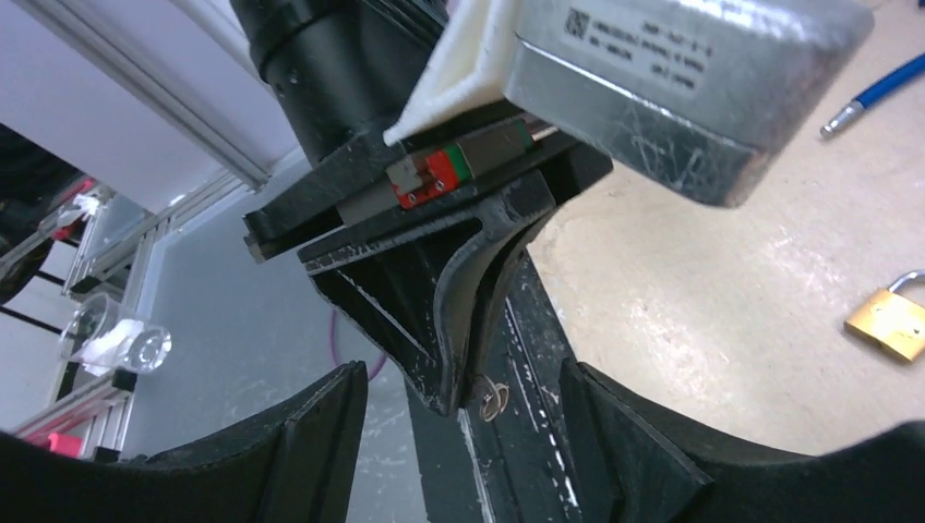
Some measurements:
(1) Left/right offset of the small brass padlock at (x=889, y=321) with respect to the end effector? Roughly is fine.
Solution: From here, 0.25 m to the right.
